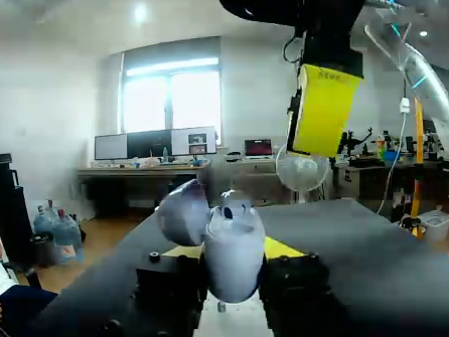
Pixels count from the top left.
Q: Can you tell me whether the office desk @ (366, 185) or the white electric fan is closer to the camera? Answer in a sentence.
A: Of the office desk @ (366, 185) and the white electric fan, nearest the camera position is the white electric fan.
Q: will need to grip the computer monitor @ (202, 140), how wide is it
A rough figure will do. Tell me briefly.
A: For the computer monitor @ (202, 140), the width is 32 cm.
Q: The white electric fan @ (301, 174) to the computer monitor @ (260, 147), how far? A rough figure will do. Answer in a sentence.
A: The distance from the white electric fan @ (301, 174) to the computer monitor @ (260, 147) is 150 cm.
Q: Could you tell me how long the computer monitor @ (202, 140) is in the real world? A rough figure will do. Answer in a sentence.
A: Based on the photo, the length of the computer monitor @ (202, 140) is estimated at 55 cm.
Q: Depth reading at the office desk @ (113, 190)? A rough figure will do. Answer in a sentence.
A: The office desk @ (113, 190) lies at roughly 274 cm from the camera.
